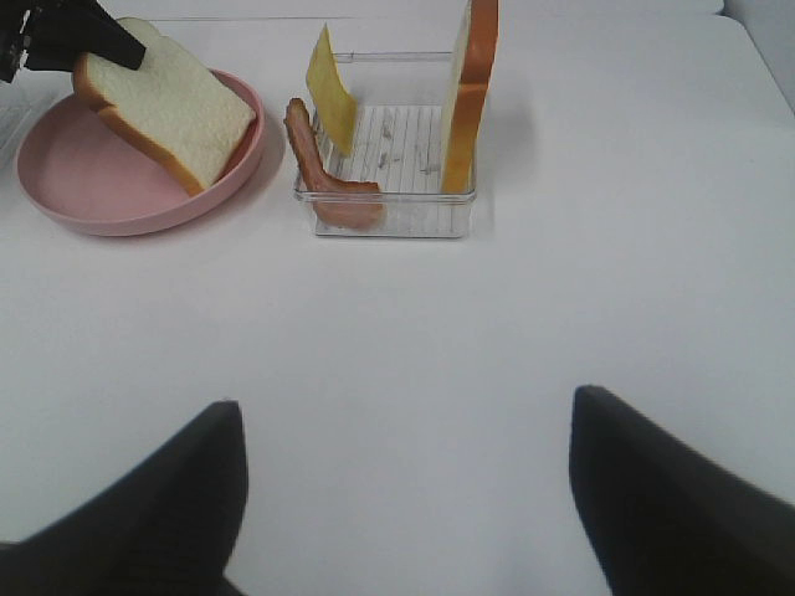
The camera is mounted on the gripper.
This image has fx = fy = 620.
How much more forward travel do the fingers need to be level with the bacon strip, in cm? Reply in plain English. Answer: The approach depth from the fingertips to the bacon strip is about 35.5 centimeters.
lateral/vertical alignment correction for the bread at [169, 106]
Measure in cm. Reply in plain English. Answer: For the TCP to aim directly at the bread at [169, 106], the required in-plane correction is 17.4 centimeters left and 2.7 centimeters up.
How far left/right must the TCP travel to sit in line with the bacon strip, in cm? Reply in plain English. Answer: The sideways correction needed to align the end effector with the bacon strip is 2.7 centimeters left.
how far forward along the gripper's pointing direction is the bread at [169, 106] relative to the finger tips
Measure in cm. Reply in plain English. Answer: For the fingertips to be even with the bread at [169, 106], the arm must advance 41.4 centimeters.
